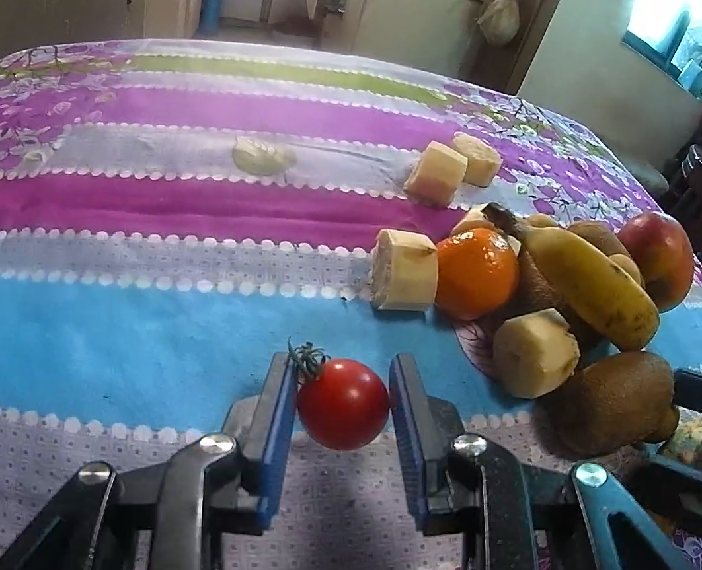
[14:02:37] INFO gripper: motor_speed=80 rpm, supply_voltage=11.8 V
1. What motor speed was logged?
The logged motor speed was 80 rpm.
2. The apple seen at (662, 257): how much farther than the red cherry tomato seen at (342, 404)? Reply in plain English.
Estimated 8.8 cm.
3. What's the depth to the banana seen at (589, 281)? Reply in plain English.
Estimated at 13.9 cm.
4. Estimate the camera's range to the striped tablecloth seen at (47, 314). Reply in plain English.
I'd estimate 13.1 cm.
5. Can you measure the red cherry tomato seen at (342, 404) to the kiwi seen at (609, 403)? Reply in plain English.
Around 10.8 cm, point to point.
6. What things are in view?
There is a tomato, a banana, an orange fruit, brown kiwis, a red apple-like fruit, pale cut chunks, a colourful cloth and gripper jaws.
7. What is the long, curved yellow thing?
A banana
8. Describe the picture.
A gripper's jaws are on either side of a small red tomato above a colourful striped cloth, with a pile of fruit to the right.
